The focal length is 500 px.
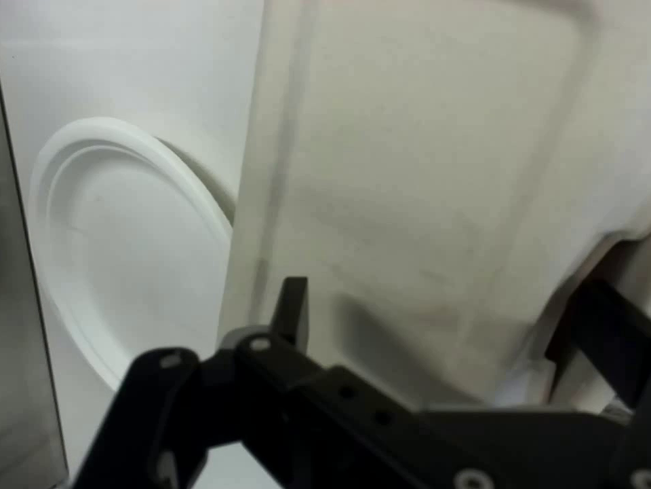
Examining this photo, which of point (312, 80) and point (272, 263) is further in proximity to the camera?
point (272, 263)

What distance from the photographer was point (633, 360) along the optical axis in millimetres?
125

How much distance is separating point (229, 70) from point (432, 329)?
0.175 meters

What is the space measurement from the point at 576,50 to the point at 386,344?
0.102 metres

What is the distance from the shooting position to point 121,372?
1.290ft

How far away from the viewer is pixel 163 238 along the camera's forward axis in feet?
1.080

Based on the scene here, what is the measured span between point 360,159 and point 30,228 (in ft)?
1.101

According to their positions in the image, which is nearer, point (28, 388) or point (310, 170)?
point (310, 170)

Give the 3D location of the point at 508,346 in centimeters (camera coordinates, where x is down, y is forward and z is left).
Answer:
(3.0, 14.3, -5.3)

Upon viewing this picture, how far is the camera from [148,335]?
375mm

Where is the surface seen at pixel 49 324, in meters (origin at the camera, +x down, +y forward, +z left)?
(0.074, 0.470, 0.254)

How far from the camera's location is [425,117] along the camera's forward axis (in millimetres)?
134

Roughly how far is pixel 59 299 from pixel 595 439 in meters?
0.408

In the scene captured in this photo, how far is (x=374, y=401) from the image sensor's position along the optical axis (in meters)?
0.089

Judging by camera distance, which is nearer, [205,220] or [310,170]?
[310,170]

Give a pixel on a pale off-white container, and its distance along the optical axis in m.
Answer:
(411, 155), 0.140 m

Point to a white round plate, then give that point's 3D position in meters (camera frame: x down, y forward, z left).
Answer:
(133, 251), at (0.005, 0.353, 0.134)

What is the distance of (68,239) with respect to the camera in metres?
0.389

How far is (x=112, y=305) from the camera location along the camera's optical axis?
38.9 centimetres
